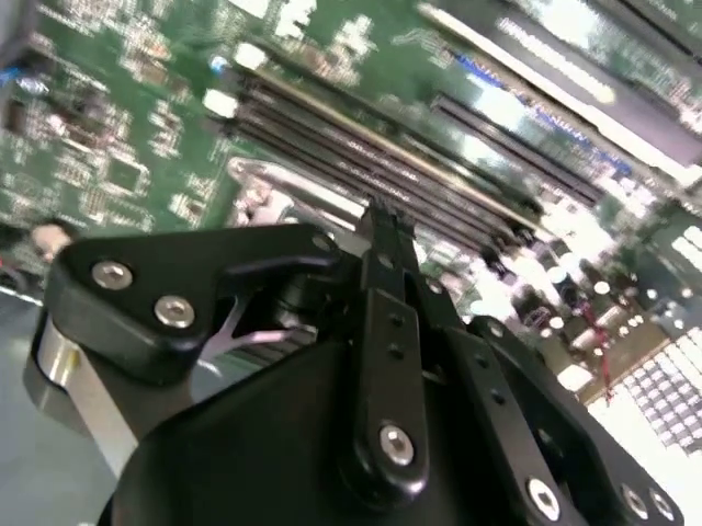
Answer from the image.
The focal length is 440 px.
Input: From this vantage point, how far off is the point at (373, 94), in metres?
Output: Its depth is about 0.18 m.
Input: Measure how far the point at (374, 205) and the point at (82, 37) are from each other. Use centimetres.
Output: Just about 13 cm.
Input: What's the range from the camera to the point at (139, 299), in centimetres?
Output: 7 cm.
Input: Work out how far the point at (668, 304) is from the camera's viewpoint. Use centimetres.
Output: Depth: 20 cm.
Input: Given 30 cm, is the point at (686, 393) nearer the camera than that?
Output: Yes
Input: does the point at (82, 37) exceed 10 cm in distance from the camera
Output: Yes
